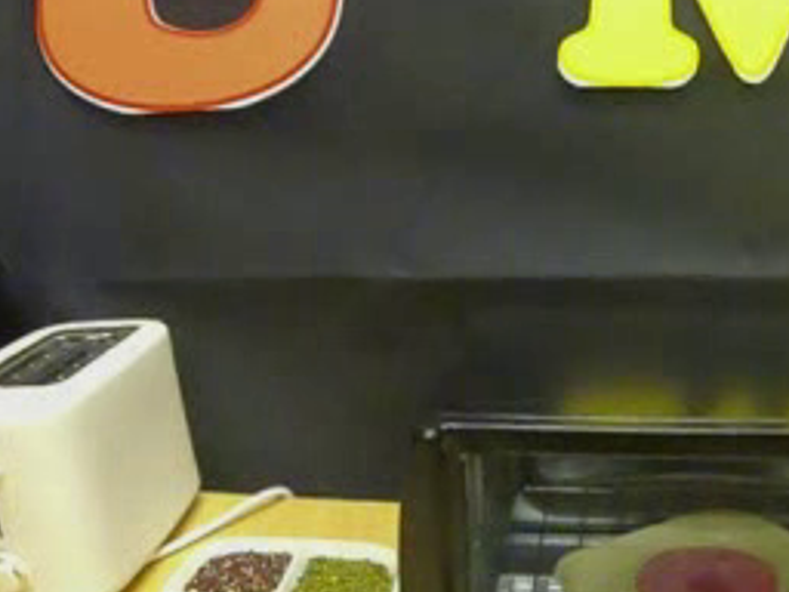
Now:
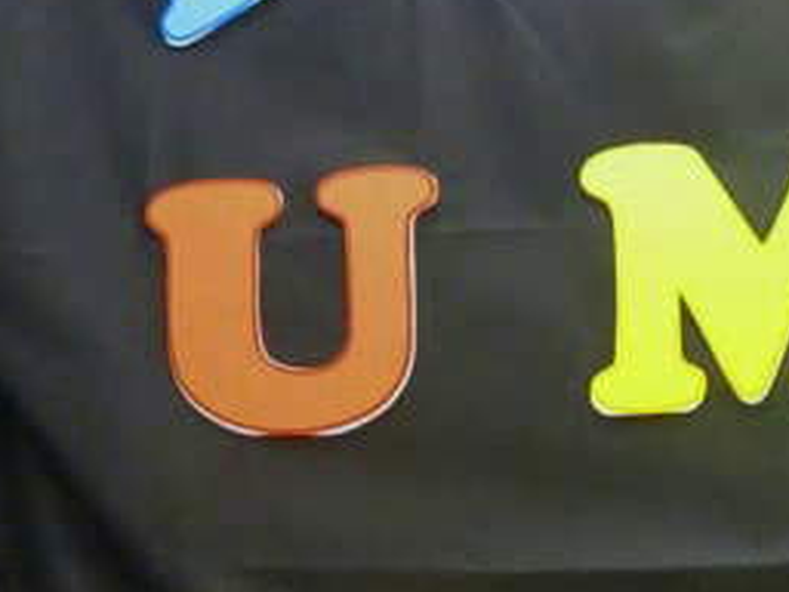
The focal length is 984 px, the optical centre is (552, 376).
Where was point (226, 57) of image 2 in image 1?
out of view
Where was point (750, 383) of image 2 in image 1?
[751, 60]
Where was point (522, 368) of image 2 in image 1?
[473, 31]
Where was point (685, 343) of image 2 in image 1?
[676, 8]
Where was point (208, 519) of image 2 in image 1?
[73, 221]
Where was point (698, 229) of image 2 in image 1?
out of view
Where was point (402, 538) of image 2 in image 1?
[315, 237]
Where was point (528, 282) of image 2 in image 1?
out of view
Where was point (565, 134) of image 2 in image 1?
out of view
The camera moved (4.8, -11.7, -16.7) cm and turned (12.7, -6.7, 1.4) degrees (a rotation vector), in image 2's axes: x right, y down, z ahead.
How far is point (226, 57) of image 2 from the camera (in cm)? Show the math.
Same point in image 1: out of view, so can't triangulate
Estimated depth ≈ 95.2 cm
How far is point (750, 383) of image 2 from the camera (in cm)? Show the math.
Same point in image 1: (751, 60)
Lens distortion: too large to triangulate
Estimated depth ≈ 91.3 cm
